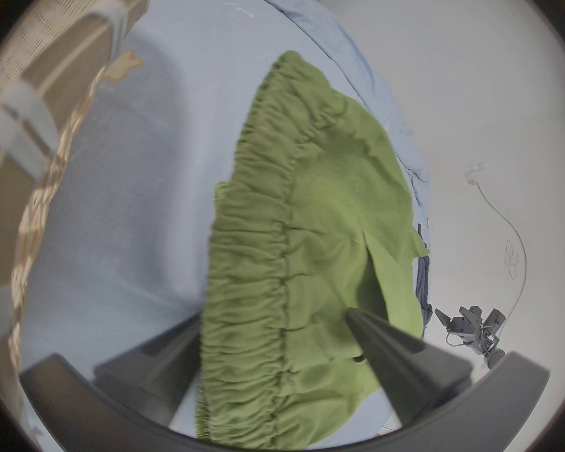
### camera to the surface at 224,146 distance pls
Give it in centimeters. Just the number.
9.0

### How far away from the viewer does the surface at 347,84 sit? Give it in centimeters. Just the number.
30.2

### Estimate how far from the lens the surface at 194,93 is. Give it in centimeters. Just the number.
7.9

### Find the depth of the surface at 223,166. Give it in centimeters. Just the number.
8.9

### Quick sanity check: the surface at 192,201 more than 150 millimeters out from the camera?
No.

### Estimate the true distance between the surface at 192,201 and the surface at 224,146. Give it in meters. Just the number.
0.040

